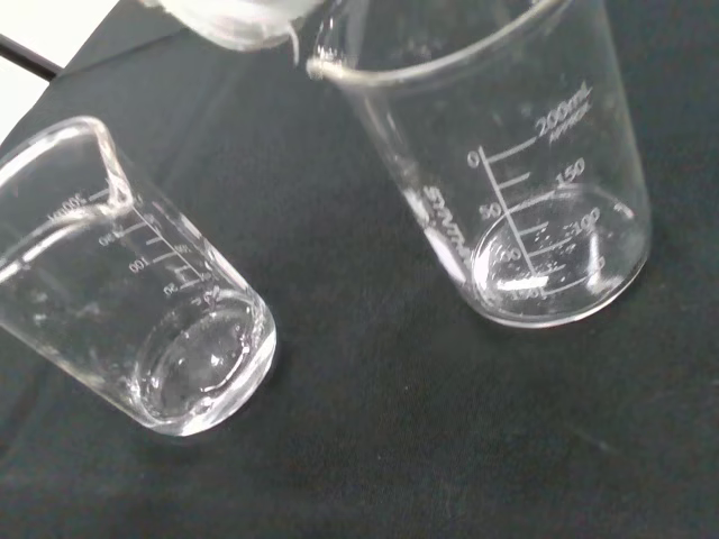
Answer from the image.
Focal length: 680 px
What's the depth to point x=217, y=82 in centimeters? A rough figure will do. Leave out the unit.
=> 44
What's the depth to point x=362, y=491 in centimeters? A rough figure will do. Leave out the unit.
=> 20
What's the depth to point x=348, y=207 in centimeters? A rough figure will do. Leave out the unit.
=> 29
